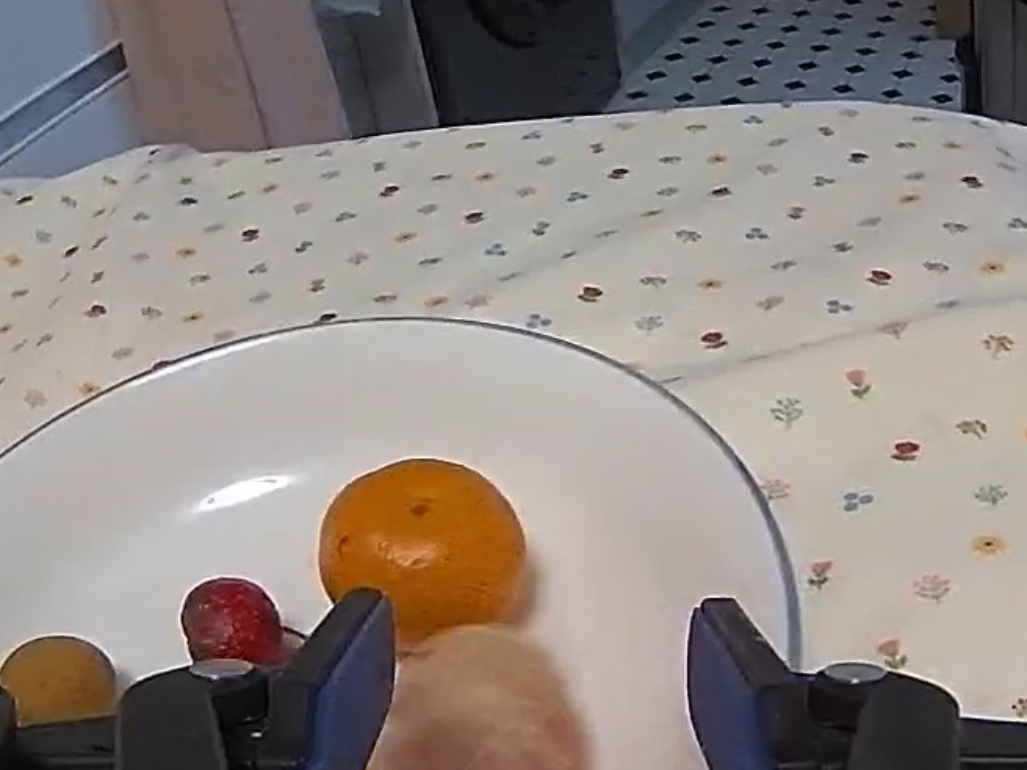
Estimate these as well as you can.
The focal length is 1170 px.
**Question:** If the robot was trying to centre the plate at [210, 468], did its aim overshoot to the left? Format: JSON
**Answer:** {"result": "no"}

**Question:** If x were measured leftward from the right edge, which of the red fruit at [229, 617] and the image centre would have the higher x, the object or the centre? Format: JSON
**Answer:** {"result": "the object"}

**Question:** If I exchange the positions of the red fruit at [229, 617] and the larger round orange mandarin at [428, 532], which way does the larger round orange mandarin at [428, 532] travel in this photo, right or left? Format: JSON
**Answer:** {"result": "left"}

